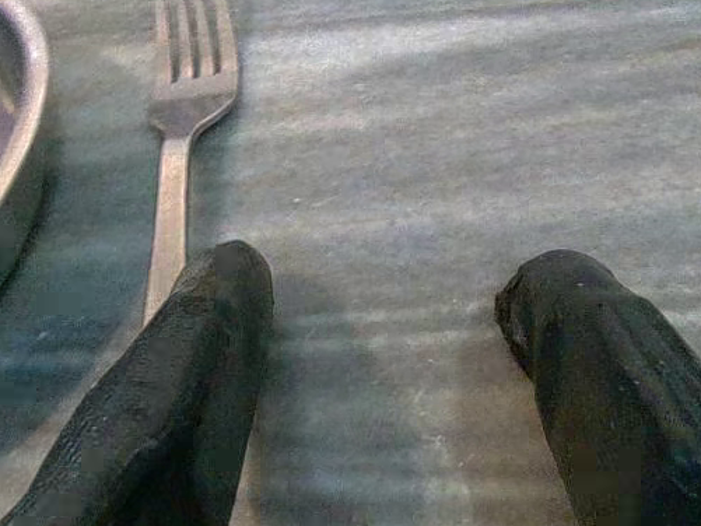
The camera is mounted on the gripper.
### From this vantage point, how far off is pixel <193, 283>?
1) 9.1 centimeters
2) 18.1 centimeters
1

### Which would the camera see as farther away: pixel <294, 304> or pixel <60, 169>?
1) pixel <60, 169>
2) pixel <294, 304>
1

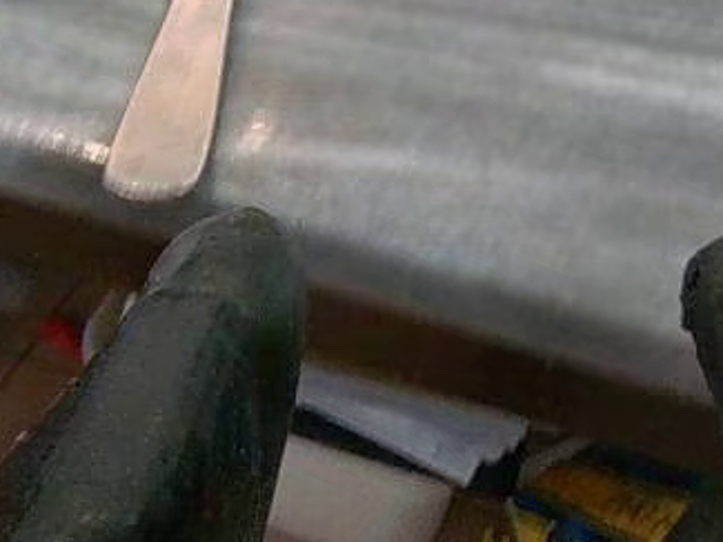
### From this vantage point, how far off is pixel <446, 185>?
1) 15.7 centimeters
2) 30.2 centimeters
1

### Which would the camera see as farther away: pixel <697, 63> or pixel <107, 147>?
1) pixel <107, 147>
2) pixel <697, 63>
2

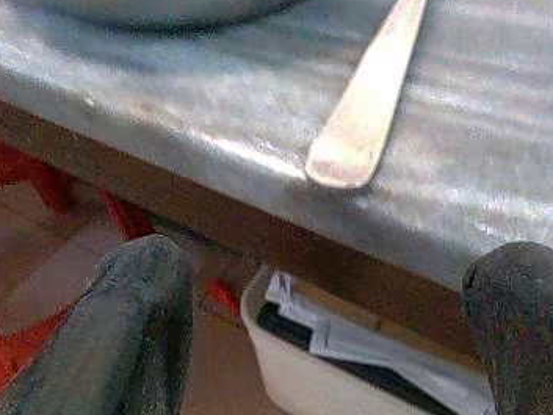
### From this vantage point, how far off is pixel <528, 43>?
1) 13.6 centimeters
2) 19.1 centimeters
2

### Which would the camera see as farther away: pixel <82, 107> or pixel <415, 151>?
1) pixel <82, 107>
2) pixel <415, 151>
1

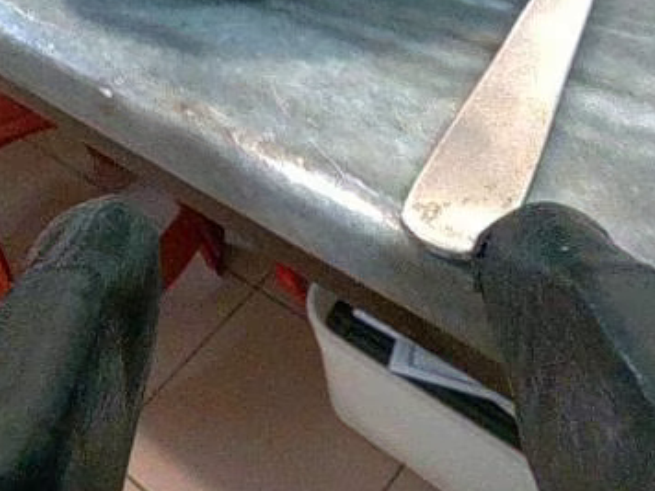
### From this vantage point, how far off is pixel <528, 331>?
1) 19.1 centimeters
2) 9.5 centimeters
2

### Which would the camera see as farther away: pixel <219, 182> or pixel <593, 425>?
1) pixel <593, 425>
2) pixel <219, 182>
2

